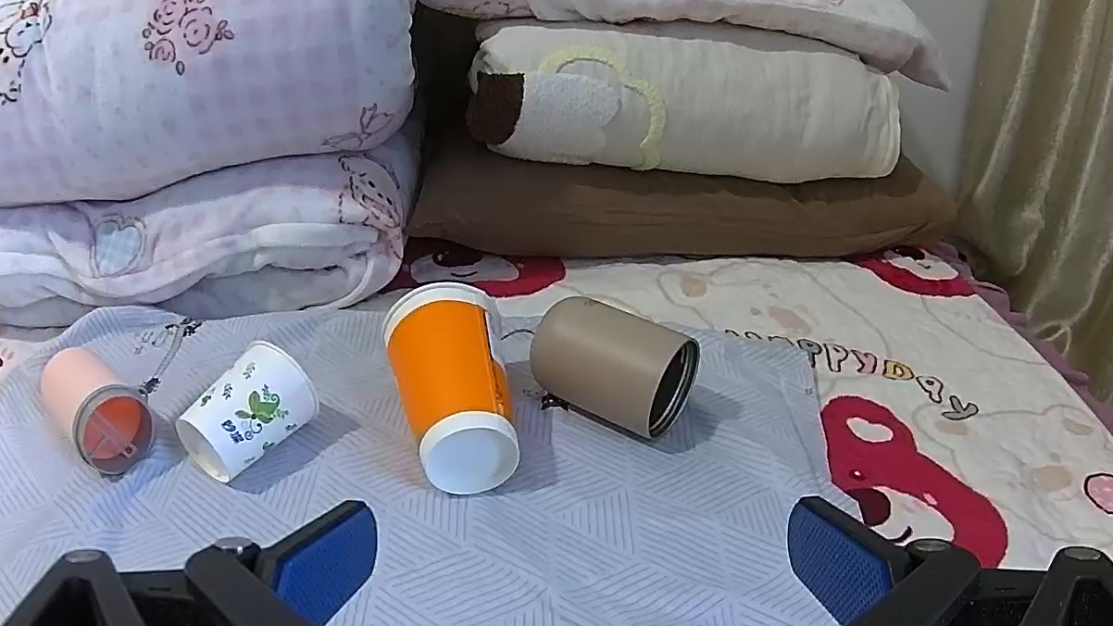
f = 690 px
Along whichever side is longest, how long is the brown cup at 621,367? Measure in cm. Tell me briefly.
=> 11.7 cm or so.
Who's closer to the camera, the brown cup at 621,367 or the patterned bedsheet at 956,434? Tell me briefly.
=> It's the brown cup.
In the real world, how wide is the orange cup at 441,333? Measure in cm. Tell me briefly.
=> It measures about 7.1 cm.
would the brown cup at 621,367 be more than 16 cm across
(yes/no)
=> No.
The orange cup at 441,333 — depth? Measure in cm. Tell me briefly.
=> It's 45.1 cm away.
